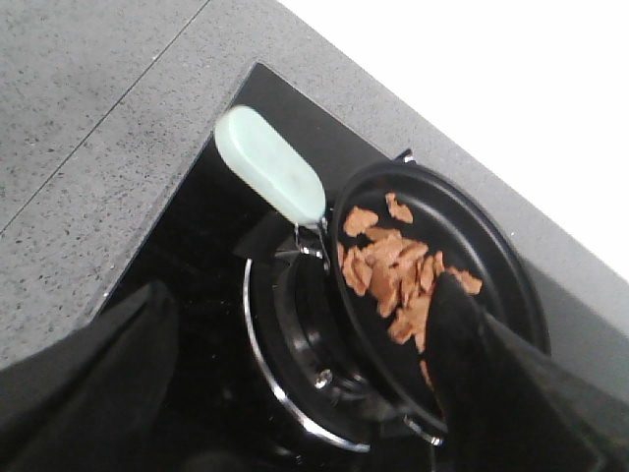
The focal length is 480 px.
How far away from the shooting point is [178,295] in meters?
0.280

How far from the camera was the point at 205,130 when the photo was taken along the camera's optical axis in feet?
1.159

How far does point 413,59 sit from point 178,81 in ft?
0.819

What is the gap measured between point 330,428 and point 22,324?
17.4 centimetres

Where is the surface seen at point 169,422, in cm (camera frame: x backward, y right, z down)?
(-24.6, -7.4, 10.5)

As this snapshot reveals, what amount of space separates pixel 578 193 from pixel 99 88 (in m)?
0.512

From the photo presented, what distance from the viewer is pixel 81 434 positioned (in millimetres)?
73

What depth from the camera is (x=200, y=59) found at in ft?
1.260

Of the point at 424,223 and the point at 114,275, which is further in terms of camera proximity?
the point at 424,223

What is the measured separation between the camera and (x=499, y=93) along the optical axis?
49.6 centimetres

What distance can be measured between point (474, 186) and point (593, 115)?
0.133 m

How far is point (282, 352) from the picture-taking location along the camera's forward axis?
28.4 cm

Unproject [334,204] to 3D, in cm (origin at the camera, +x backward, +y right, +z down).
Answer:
(-26.4, 1.1, -0.6)

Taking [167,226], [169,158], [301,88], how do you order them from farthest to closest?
[301,88] → [169,158] → [167,226]

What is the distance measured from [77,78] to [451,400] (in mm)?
305

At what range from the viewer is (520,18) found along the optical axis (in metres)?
0.438

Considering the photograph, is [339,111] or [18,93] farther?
[339,111]

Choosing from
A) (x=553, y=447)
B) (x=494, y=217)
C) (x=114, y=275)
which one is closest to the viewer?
(x=553, y=447)

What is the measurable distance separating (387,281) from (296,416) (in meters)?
0.095

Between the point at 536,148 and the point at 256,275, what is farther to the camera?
the point at 536,148

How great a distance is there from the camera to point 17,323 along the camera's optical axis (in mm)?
231

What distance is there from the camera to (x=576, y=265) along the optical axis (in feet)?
1.946

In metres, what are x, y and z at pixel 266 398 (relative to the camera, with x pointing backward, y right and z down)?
(-0.281, -0.028, 0.107)
